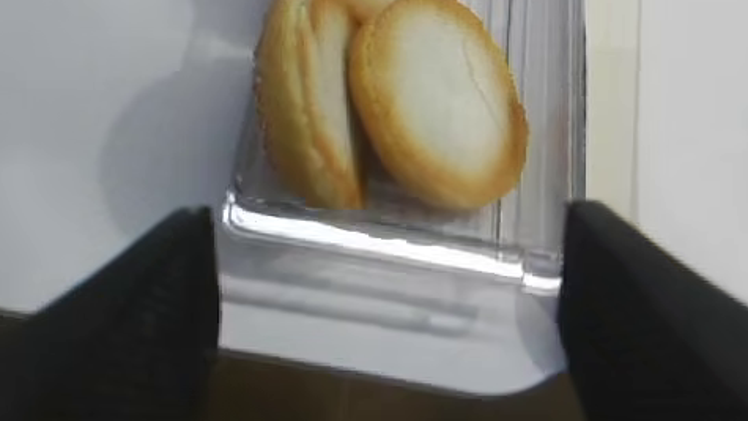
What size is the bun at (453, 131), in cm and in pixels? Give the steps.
Real size: about 9.0 cm
Edge pixels: (391, 5), (489, 203)
Size in pixels = sqrt((489 - 391)^2 + (203 - 5)^2) = 221 px
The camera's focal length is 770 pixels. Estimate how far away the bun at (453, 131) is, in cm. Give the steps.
Depth = focal length * real size / size in pixels = 770 * 9.0 / 221 = 31.4 cm
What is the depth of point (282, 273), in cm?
32.0
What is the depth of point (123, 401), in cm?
8.1
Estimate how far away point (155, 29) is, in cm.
35.6
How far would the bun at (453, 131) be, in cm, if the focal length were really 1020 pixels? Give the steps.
Depth = focal length * real size / size in pixels = 1020 * 9.0 / 221 = 41.5 cm
